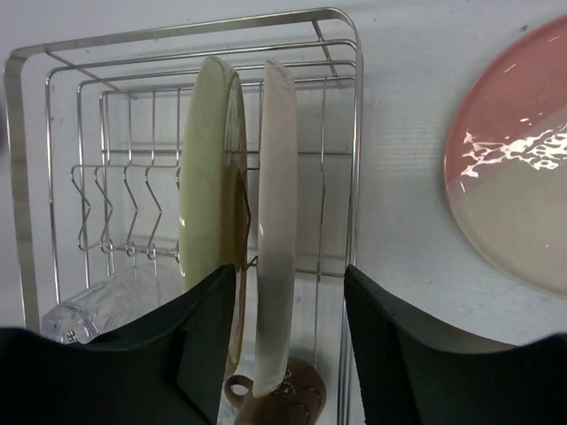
Q: Poking the rack at (97, 105) so it moves toward the image's vertical centre line: right or left side?
A: Left.
Q: If this image were split down the middle into two tiles, which tile would hold the part of the rack at (97, 105), right or left?
A: Left.
